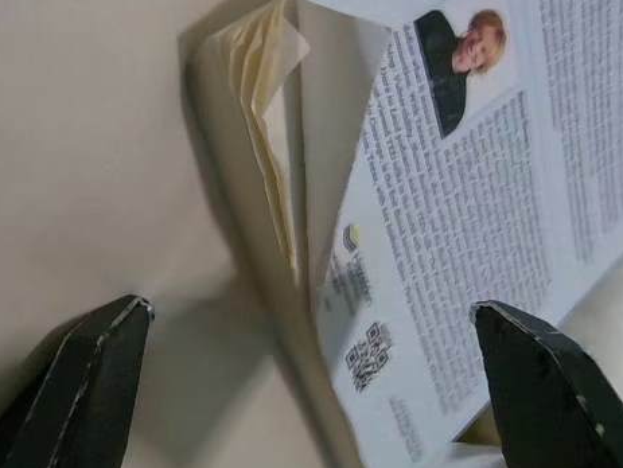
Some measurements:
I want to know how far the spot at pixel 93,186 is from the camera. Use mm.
91 mm
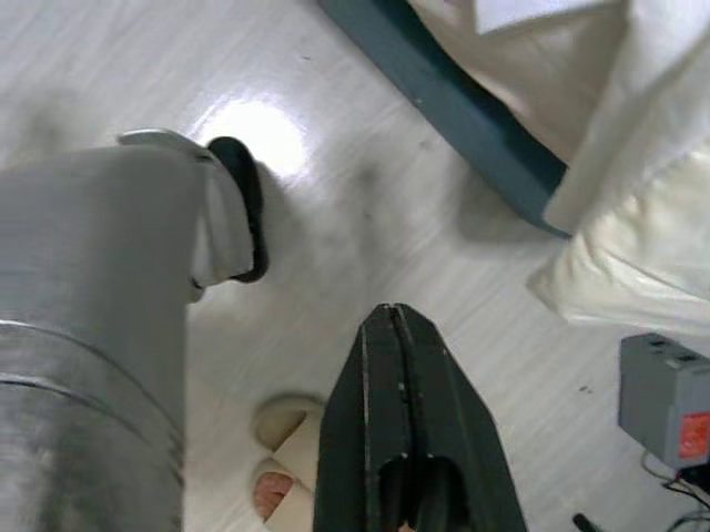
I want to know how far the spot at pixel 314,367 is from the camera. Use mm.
665 mm
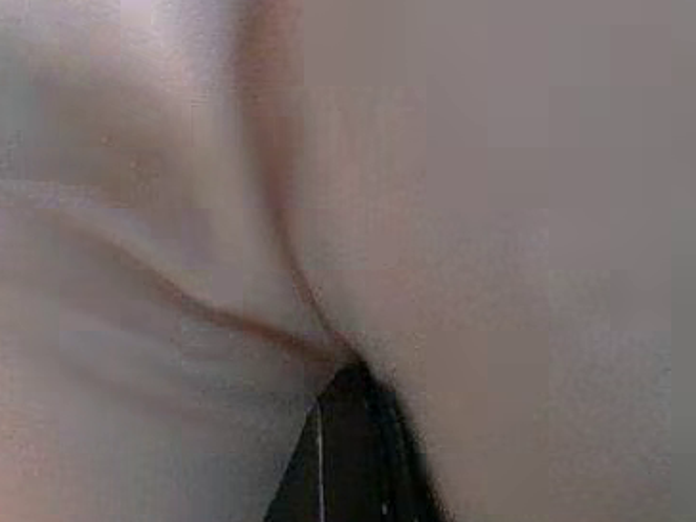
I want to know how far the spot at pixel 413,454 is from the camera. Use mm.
75 mm
